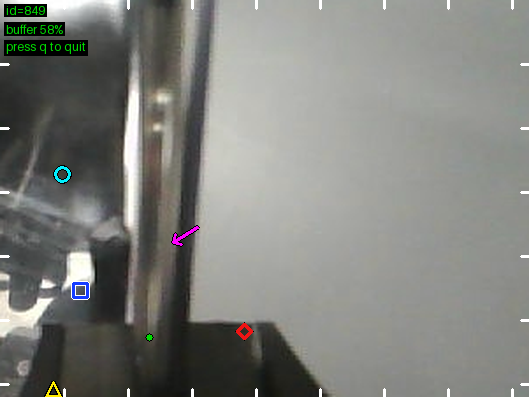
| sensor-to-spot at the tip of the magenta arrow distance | 0.148 m |
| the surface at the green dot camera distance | 0.107 m |
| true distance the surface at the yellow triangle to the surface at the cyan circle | 0.075 m |
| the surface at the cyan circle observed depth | 0.168 m |
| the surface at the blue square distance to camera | 0.160 m |
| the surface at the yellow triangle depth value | 0.099 m |
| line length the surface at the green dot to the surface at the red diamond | 0.012 m |
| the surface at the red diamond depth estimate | 0.108 m |
